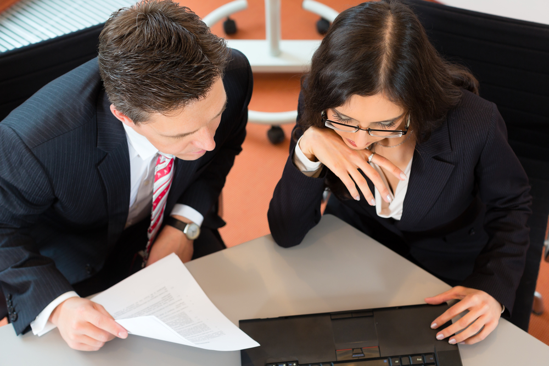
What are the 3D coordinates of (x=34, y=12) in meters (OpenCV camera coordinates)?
(-1.66, -1.18, 2.87)

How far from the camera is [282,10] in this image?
10.6 feet

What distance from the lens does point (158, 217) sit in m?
1.34

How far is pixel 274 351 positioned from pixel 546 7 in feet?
9.22

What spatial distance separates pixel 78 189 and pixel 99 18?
2.18 m

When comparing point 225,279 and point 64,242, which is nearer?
point 225,279

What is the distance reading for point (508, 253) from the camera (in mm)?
1095

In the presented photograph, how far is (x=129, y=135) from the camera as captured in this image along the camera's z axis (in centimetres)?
113

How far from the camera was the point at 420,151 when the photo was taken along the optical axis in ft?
3.78

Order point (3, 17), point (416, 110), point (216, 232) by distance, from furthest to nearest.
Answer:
point (3, 17), point (216, 232), point (416, 110)

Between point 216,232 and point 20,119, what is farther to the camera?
point 216,232

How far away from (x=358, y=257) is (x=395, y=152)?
0.33 meters

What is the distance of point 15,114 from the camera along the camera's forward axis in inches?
41.1

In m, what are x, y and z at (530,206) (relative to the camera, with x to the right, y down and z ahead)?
(0.89, 0.08, 1.45)

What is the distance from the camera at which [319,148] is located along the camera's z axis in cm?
112

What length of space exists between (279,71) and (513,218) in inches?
71.6

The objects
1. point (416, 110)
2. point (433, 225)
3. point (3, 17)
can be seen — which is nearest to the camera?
point (416, 110)

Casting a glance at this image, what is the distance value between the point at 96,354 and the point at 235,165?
5.22ft

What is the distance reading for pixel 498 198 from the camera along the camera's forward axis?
1186mm

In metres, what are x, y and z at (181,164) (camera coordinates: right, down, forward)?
(-0.28, -0.06, 1.27)

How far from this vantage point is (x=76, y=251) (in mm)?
1295

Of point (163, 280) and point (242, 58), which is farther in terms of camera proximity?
point (242, 58)

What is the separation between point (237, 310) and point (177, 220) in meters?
0.47
